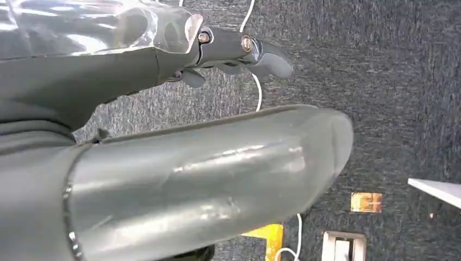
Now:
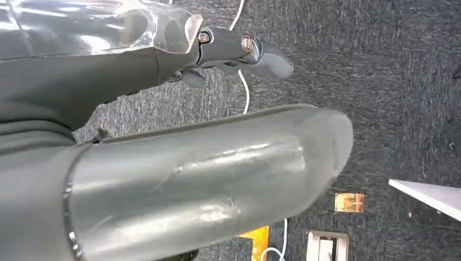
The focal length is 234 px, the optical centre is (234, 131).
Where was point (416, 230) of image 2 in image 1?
[438, 231]
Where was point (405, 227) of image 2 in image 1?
[426, 227]
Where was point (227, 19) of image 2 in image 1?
[238, 17]
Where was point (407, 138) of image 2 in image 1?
[428, 136]
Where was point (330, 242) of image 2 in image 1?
[347, 243]
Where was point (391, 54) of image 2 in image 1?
[410, 47]
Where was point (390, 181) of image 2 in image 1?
[409, 180]
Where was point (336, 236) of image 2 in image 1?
[353, 236]
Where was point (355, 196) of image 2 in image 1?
[372, 196]
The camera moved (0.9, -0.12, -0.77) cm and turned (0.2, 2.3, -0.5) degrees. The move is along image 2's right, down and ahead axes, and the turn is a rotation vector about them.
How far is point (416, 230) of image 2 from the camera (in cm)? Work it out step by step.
Same point in image 1: (438, 231)
Lens distortion: small
Corrected for the turn = (438, 231) rotated by (-0.2, -2.3, 0.5) degrees = (421, 230)
Disparity in x = 421 − 416 = 5 px, too small to triangulate
Depth ≈ 67.1 cm
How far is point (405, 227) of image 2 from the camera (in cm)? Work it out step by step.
Same point in image 1: (426, 227)
Lens distortion: small
Corrected for the turn = (426, 227) rotated by (-0.2, -2.3, 0.5) degrees = (410, 227)
Disparity in x = 410 − 405 = 5 px, too small to triangulate
Depth ≈ 67.2 cm
